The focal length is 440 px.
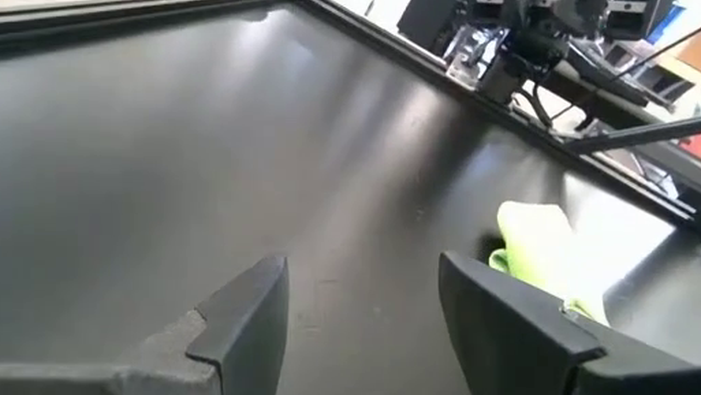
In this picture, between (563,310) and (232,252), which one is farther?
(232,252)

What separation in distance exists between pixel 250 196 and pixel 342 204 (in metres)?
0.074

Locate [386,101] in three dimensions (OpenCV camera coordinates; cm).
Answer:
(4.2, -11.6, 54.2)

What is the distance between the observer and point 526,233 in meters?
0.359

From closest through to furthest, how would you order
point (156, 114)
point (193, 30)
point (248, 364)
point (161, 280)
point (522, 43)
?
point (248, 364) → point (161, 280) → point (156, 114) → point (193, 30) → point (522, 43)

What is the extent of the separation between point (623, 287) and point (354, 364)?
33.7 cm

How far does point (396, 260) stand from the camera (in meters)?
0.315

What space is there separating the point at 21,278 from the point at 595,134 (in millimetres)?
734

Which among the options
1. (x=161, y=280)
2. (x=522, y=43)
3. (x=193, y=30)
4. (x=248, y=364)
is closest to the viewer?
(x=248, y=364)

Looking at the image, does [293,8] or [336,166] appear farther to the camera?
[293,8]

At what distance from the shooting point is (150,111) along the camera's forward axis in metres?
0.316

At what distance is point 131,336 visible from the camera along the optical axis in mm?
189

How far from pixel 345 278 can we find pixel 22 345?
0.169 metres

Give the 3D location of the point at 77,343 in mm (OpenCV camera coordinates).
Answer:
(-115, 61, 177)

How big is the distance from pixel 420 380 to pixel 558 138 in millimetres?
557

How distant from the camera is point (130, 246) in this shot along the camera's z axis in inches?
8.78

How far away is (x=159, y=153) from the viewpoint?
286mm

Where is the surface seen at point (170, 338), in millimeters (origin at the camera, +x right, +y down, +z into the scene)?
(-25, 20, 60)

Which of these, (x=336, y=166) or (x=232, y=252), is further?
(x=336, y=166)

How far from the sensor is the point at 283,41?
21.47 inches

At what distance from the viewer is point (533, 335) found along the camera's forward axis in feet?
0.226

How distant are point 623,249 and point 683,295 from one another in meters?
0.072

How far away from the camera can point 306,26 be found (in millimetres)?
636
